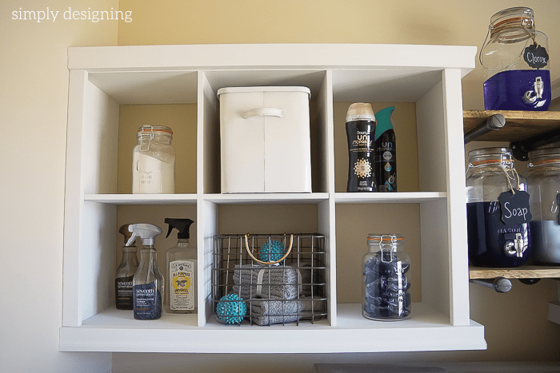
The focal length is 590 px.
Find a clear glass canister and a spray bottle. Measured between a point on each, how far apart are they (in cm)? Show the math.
Clear glass canister: at (490, 210), depth ~ 154.2 cm
Spray bottle: at (181, 270), depth ~ 162.0 cm
Offset across the image ~ 84.1 cm
Depth offset = 162.0 - 154.2 = 7.8 cm
Distance = sqrt(offset across the image**2 + depth offset**2) = sqrt(84.1**2 + 7.8**2) = 84.5 cm
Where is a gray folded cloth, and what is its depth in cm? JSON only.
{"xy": [266, 282], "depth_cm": 156.2}
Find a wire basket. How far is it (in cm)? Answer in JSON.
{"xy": [269, 279], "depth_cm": 153.0}
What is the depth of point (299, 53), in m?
1.535
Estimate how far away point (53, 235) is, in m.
1.471
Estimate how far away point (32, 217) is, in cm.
140.5
